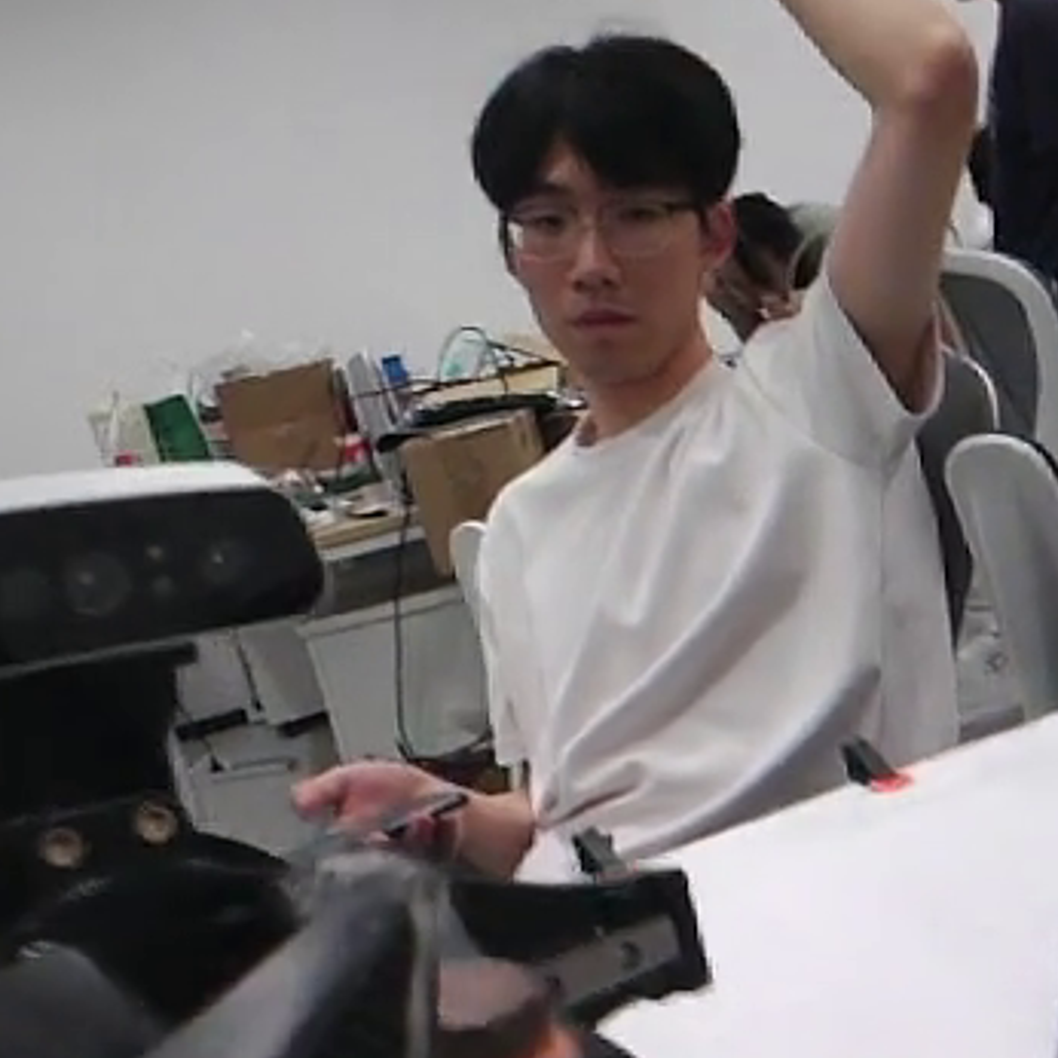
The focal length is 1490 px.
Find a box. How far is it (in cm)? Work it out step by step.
Position in the image: (285, 420)
Edge pixels: (227, 435), (344, 412)
Apparent span = sqrt((344 - 227)^2 + (435 - 412)^2) = 119 px
True span: about 26.6 cm
Distance from the camera = focal length * true span / apparent span = 1490 * 26.6 / 119 = 333.1 cm
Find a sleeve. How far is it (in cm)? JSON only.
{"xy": [869, 435], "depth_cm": 92.9}
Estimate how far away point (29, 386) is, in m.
3.437
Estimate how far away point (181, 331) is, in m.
3.519
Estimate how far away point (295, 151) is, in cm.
355.2
